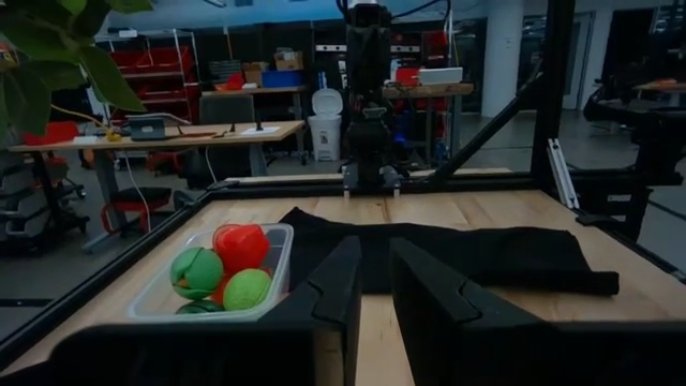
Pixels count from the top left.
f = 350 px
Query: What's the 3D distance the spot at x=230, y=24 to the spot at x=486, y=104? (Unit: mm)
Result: 3800 mm
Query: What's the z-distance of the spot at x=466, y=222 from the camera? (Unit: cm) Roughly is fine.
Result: 62 cm
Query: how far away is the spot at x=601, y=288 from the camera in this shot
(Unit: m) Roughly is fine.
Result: 0.40 m
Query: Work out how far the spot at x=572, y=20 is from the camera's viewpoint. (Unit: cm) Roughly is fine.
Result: 63 cm
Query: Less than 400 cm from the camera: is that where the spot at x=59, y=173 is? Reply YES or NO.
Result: YES
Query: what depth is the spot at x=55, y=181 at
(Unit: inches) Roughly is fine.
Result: 110 in
